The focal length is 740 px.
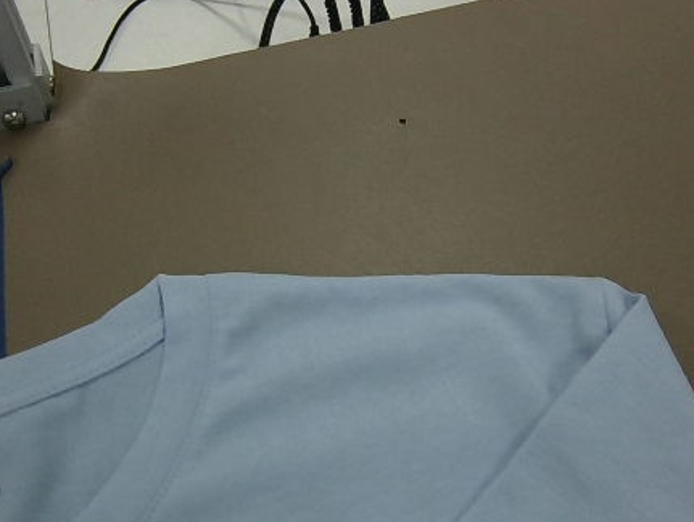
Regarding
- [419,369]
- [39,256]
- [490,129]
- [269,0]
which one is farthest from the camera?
[269,0]

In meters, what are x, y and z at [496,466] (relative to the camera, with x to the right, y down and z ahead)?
(0.048, 0.066, 0.243)

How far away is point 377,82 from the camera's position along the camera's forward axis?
366 mm

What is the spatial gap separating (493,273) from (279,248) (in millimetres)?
86

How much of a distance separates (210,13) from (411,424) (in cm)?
44.3

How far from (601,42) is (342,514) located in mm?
276

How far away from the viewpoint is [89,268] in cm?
29.7

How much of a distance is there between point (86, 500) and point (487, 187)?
0.197 meters

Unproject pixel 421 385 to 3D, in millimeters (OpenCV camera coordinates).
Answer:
(26, 44, 262)

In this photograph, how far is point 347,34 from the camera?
1.289ft

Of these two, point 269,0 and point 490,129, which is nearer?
point 490,129

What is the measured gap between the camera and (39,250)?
303mm

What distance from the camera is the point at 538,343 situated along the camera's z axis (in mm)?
270

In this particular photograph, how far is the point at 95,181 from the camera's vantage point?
327mm

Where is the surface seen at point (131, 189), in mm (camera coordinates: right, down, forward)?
(-94, -31, 324)

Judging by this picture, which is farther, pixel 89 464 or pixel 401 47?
pixel 401 47

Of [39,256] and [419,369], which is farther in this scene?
[39,256]

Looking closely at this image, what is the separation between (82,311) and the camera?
0.933ft

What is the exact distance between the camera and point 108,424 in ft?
0.838

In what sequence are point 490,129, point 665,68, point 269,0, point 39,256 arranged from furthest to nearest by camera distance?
point 269,0, point 665,68, point 490,129, point 39,256

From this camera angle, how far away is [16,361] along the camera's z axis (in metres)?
0.271

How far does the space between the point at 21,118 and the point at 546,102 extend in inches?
9.64
